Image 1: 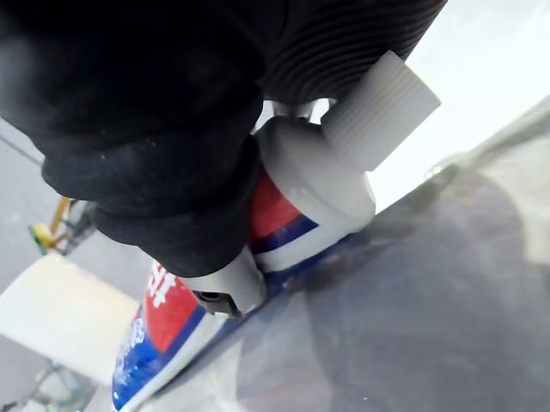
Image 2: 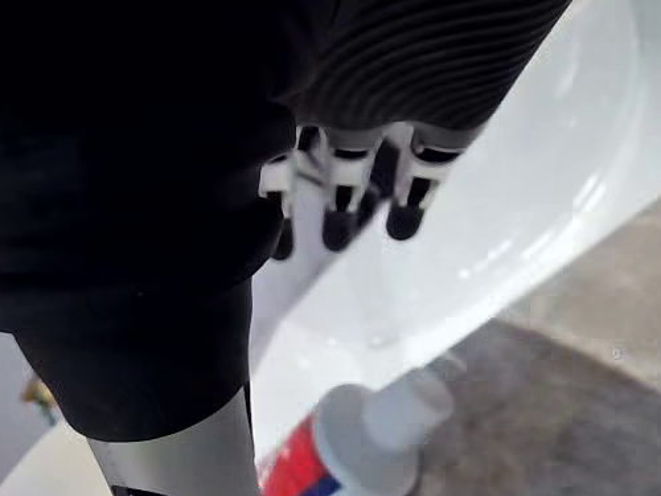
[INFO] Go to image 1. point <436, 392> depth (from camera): 6.0cm
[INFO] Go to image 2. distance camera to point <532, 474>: 14.3cm
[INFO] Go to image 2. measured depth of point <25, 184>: 4.5cm
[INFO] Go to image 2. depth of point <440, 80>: 7.6cm
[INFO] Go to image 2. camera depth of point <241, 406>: 8.0cm
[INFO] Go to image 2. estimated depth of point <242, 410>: 8.1cm
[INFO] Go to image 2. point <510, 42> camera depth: 7.3cm
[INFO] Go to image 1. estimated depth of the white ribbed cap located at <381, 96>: 6.6cm
